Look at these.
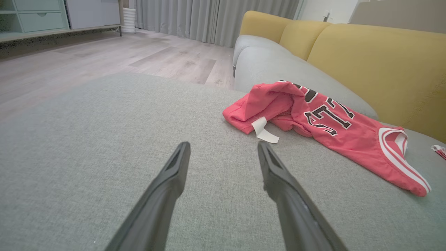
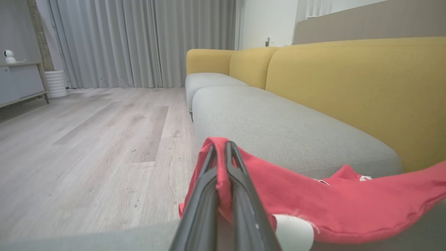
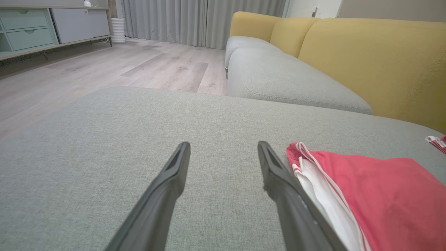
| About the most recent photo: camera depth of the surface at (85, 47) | 2274 millimetres |
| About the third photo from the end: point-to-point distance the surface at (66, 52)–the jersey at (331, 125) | 2204 millimetres |
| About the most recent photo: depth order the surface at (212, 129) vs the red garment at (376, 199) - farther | the surface at (212, 129) |
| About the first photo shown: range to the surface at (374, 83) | 775 millimetres |
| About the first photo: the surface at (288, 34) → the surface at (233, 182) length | 2549 millimetres |
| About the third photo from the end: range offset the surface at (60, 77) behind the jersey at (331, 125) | 812 millimetres |
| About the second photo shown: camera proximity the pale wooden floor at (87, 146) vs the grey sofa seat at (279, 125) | the grey sofa seat |
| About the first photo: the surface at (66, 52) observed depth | 1528 millimetres |
